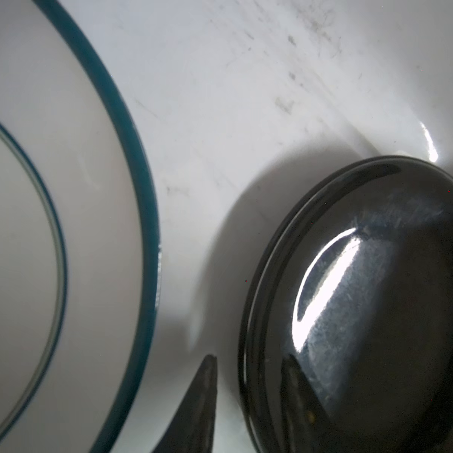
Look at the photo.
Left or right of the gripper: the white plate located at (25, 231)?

left

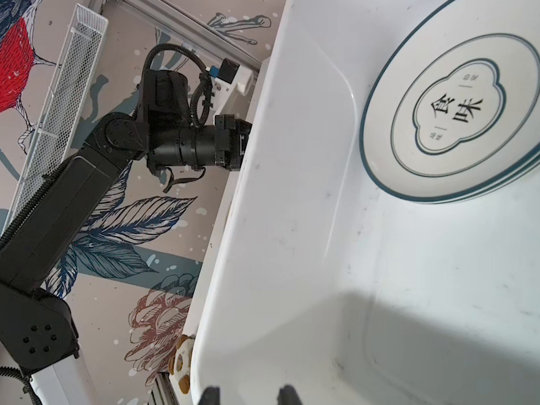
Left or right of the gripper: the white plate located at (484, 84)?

right

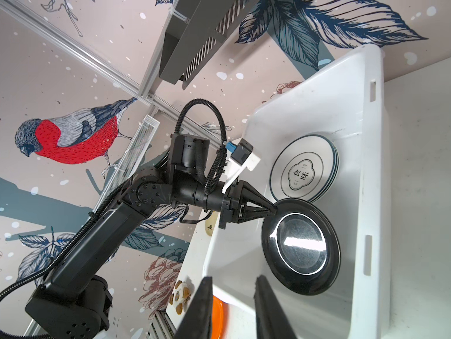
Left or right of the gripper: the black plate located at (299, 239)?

right

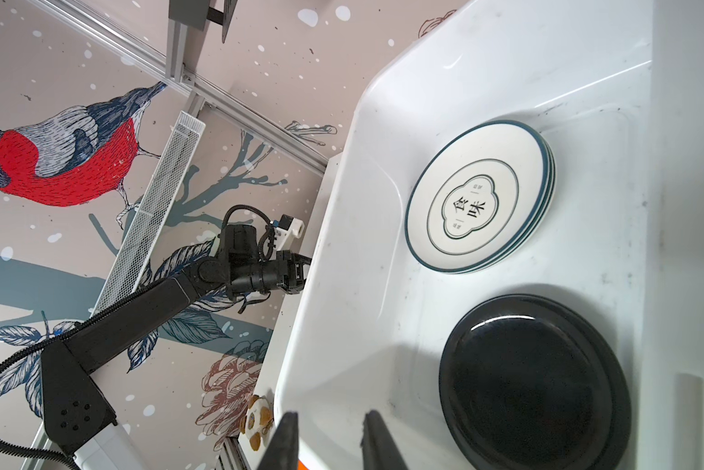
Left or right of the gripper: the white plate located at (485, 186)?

right

